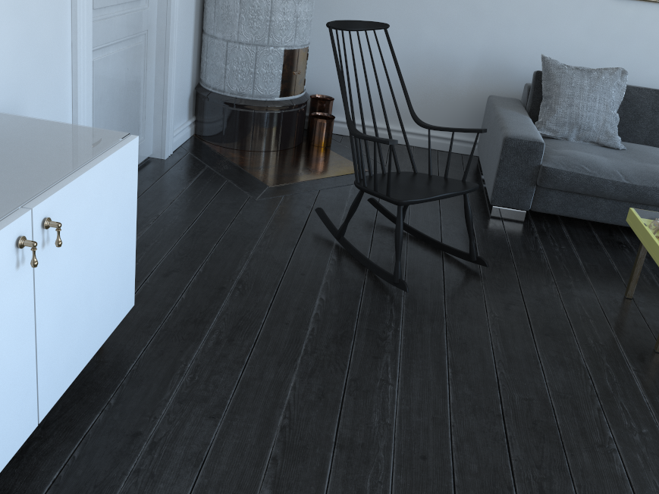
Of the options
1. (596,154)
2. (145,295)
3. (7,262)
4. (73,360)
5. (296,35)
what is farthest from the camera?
(296,35)

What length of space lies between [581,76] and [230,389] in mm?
2878

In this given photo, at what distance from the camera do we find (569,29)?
14.1ft

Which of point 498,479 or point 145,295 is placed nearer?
point 498,479

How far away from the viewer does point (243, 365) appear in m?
2.31

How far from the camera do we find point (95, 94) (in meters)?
3.05

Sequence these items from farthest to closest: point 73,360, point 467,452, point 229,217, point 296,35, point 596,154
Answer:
point 296,35, point 596,154, point 229,217, point 467,452, point 73,360

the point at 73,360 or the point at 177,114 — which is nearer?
the point at 73,360

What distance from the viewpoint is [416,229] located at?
3.37m

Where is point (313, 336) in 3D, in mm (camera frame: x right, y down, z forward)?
(-58, 324, 2516)

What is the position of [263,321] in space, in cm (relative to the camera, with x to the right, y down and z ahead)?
(-25, 28, 256)

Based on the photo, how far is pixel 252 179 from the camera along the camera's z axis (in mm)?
3817

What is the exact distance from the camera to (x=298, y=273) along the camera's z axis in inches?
115

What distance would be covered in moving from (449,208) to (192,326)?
1833 millimetres

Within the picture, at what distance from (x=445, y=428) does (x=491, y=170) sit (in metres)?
2.02

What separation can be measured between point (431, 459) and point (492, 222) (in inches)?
75.2

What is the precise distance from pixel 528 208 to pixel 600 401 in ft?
4.96

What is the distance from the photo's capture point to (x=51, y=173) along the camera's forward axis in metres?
9.40

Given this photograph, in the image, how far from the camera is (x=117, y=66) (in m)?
3.21

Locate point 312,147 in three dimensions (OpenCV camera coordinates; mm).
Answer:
(-118, -672, 4471)

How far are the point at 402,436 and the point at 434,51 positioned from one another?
3.10 meters

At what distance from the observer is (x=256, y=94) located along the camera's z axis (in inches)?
162

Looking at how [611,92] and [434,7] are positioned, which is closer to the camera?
[611,92]
